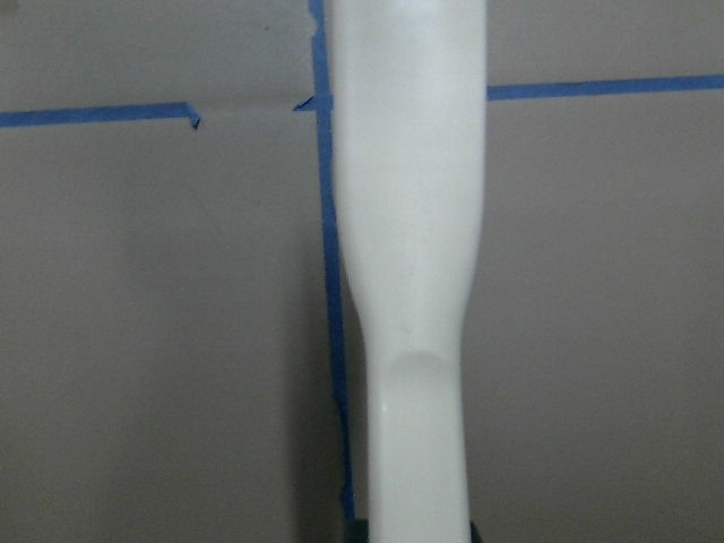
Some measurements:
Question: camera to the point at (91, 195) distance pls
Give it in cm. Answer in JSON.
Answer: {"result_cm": 34.1}

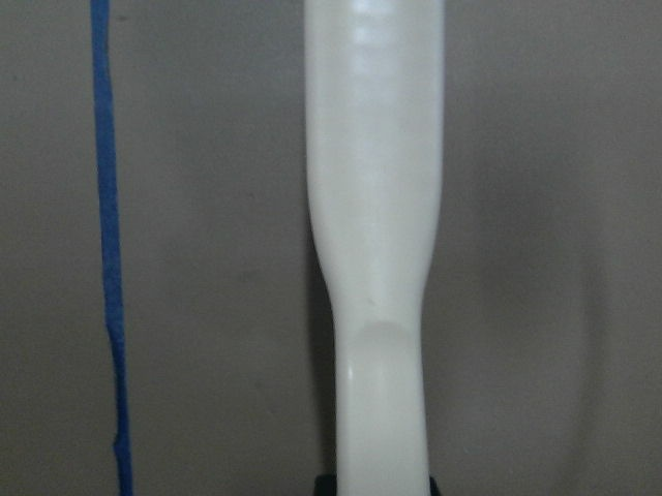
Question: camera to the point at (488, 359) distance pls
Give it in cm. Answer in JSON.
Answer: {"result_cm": 24.5}

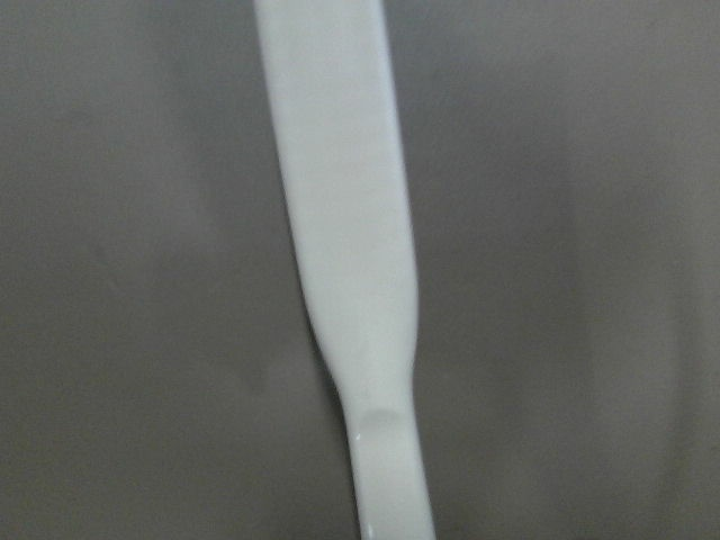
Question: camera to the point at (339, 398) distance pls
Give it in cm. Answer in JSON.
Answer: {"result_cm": 23.6}

